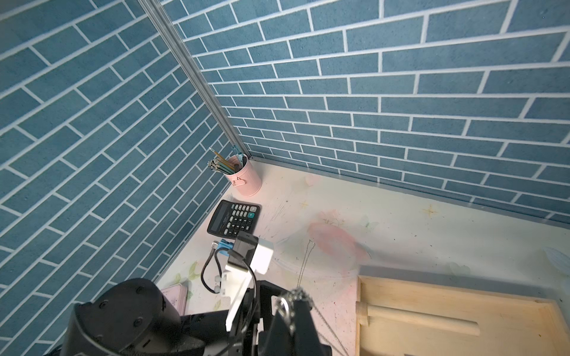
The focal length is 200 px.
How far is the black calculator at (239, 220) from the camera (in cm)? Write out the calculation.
True size ~ 15.3 cm
Opposite edges: (212, 216), (256, 223)
Size in pixels = sqrt((256 - 212)**2 + (223 - 216)**2) = 45 px
Distance = focal length * true size / size in pixels = 200 * 15.3 / 45 = 68.0 cm
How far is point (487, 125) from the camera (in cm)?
35.8
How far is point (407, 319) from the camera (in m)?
0.28
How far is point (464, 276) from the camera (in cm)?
40.9
